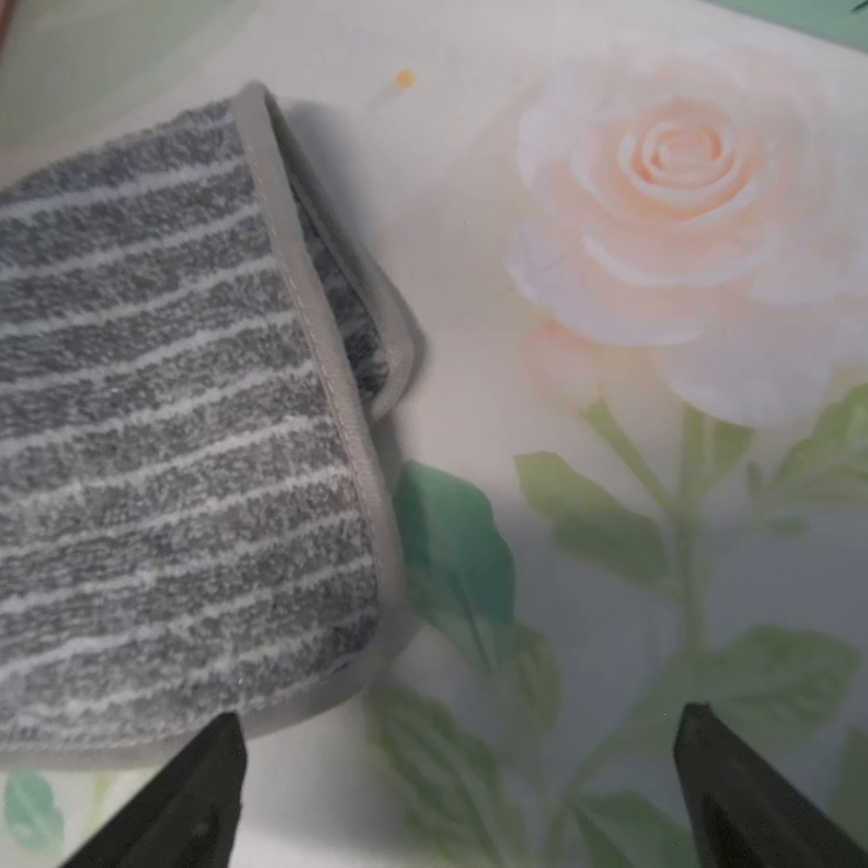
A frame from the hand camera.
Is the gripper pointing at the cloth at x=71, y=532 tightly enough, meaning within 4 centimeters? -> no
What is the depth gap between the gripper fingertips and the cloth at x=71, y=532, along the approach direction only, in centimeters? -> Roughly 3.3 centimeters ahead of the tips.
